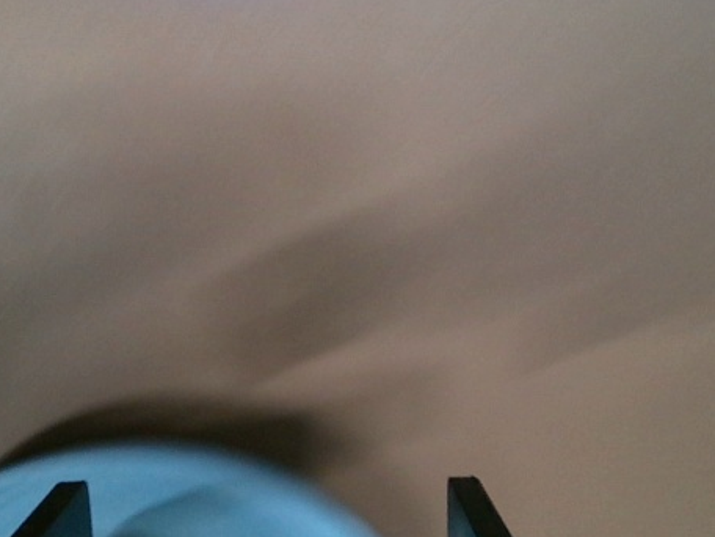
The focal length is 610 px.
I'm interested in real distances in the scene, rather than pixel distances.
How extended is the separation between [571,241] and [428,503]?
0.113m

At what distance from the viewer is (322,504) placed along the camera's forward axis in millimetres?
226

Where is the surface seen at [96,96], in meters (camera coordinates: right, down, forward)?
(-0.076, -0.050, 0.171)

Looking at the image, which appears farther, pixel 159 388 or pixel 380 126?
pixel 159 388

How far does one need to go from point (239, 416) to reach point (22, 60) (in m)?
0.134

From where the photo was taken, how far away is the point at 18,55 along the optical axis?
0.165 meters

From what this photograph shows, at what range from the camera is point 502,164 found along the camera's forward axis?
19.1 centimetres

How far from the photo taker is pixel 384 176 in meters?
0.188

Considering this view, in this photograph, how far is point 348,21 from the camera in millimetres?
171

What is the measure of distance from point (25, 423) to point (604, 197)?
0.211m

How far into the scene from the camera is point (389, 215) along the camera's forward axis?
7.60 inches

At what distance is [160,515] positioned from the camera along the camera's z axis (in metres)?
0.213

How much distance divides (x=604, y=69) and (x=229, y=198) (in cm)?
11.8

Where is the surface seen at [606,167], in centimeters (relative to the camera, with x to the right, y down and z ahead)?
(7.7, -3.2, 19.5)

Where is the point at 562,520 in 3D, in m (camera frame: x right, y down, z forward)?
(0.080, 0.099, 0.245)

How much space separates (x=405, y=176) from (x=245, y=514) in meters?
0.130

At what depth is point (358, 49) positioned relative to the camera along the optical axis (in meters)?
0.174

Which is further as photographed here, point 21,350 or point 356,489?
point 356,489

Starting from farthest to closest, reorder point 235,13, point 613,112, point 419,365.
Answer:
1. point 419,365
2. point 613,112
3. point 235,13

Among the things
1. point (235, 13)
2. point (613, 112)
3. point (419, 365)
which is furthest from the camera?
point (419, 365)

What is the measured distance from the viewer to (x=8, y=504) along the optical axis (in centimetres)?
20.6

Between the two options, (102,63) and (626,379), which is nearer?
(102,63)

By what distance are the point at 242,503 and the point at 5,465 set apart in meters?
0.089
